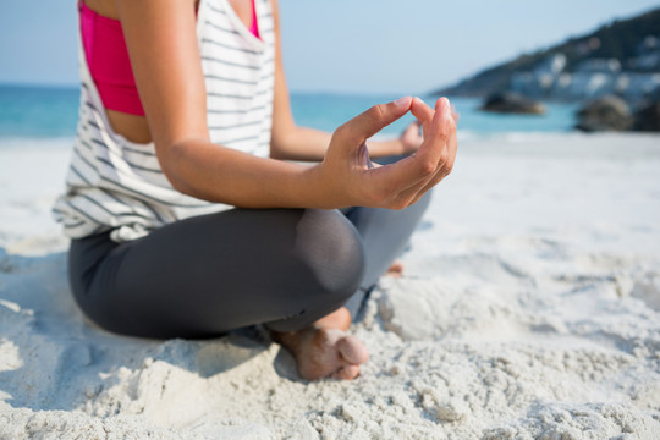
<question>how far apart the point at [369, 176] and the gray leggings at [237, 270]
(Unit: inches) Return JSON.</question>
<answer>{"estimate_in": 10.7}</answer>
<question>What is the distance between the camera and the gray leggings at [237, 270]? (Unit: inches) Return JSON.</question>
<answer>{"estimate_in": 35.4}</answer>
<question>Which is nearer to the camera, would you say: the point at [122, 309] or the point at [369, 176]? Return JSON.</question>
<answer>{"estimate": "point at [369, 176]"}</answer>
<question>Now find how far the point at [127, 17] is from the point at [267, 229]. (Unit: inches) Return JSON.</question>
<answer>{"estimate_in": 12.8}</answer>
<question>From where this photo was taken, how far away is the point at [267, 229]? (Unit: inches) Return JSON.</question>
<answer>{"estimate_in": 34.8}</answer>
